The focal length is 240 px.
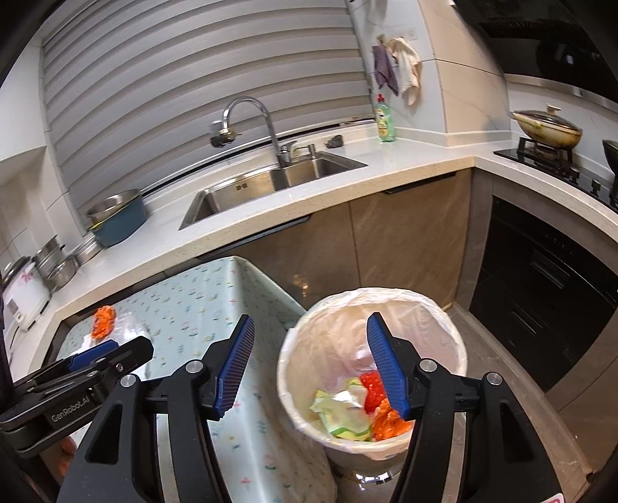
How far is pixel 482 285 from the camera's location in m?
0.82

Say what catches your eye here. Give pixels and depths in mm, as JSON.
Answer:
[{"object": "green bottle", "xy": [385, 120], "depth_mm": 864}, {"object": "white-lined trash bin", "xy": [433, 310], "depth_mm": 307}]

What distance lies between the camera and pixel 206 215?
81.3 cm

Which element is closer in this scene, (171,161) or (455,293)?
(171,161)

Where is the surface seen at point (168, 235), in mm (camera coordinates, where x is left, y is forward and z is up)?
(394, 581, 69)

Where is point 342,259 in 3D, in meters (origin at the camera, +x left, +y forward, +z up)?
(-0.089, 0.675, 0.001)

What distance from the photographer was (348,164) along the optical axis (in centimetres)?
72.7

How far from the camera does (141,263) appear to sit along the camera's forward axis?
482 millimetres

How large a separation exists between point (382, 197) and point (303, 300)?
1.221ft

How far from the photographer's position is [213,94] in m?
0.80

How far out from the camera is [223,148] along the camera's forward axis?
3.117 feet

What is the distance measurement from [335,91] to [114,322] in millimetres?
1258

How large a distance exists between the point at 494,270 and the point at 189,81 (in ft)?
4.87

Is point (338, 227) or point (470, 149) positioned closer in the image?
point (338, 227)

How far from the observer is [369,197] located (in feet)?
1.96

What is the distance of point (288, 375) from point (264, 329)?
0.17 meters

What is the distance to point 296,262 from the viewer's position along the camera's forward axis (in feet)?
2.08

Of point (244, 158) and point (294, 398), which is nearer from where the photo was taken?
point (294, 398)
